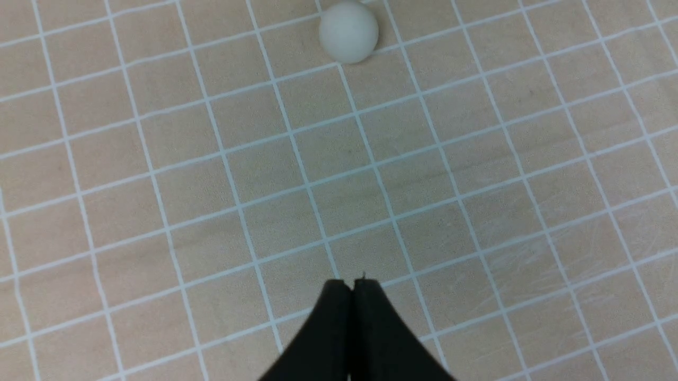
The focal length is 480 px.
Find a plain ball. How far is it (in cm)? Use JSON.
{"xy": [349, 27], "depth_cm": 30.8}
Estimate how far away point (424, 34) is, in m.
0.347
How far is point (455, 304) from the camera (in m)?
0.310
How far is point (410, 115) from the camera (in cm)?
33.4
